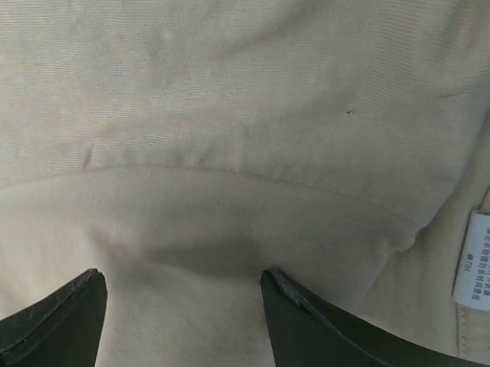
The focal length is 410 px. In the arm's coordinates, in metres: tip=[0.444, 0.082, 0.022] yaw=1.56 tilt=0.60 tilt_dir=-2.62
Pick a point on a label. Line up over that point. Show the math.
Label: pixel (484, 284)
Going straight down, the gripper lands at: (193, 264)
Error right in the picture ≈ 0.096 m
Error up in the picture ≈ 0.008 m, ignoring height (the point only appears below the landing spot because of the viewpoint)
Picture right, in the arm's axes = (cos(yaw), sin(yaw)) = (cos(1.56), sin(1.56)) = (0.011, 1.000)
Picture up, in the arm's axes = (-sin(yaw), cos(yaw)) = (-1.000, 0.011)
Move = error right × picture right + error up × picture up = 0.096 × (0.011, 1.000) + 0.008 × (-1.000, 0.011) = (-0.007, 0.096) m
Target = tip + move = (0.444, 0.082) + (-0.007, 0.096) = (0.437, 0.178) m
Length of the move = √((-0.007)² + 0.096²) = 0.096 m
Lined up to begin with (within 0.02 m)? 0.096 ≥ 0.02, so no
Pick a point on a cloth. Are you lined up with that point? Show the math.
Cloth: pixel (180, 134)
Going straight down, the gripper lands at: (193, 264)
Error right in the picture ≈ -0.005 m
Error up in the picture ≈ 0.050 m
Picture right, in the arm's axes = (cos(yaw), sin(yaw)) = (cos(1.56), sin(1.56)) = (0.011, 1.000)
Picture up, in the arm's axes = (-sin(yaw), cos(yaw)) = (-1.000, 0.011)
Move = error right × picture right + error up × picture up = -0.005 × (0.011, 1.000) + 0.050 × (-1.000, 0.011) = (-0.050, -0.004) m
Target = tip + move = (0.444, 0.082) + (-0.050, -0.004) = (0.394, 0.078) m
Length of the move = √((-0.050)² + (-0.004)²) = 0.050 m
Lined up (within 0.02 m)? 0.050 ≥ 0.02, so no
